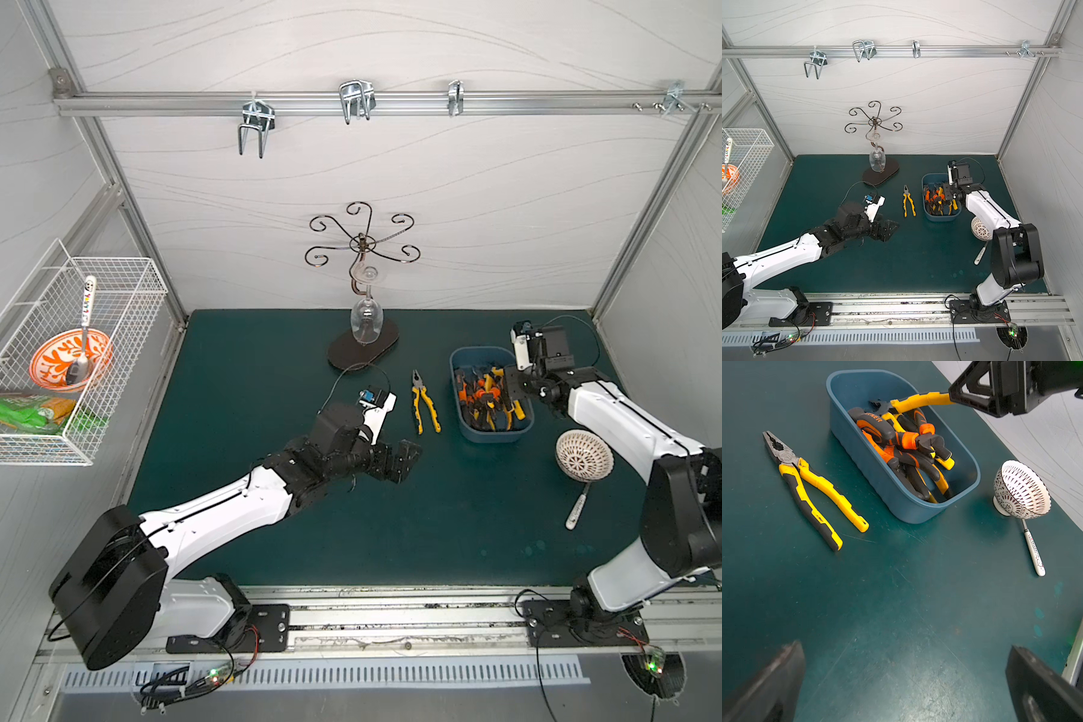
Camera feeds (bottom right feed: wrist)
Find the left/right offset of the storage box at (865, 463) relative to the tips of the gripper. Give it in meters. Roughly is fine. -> It comes to 0.06 m left.
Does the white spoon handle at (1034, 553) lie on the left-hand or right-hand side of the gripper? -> Right, no doubt.
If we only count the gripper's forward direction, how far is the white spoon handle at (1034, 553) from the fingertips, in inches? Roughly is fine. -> About 11 in, forward only.
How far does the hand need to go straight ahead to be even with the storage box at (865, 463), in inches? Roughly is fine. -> Estimated 10 in.
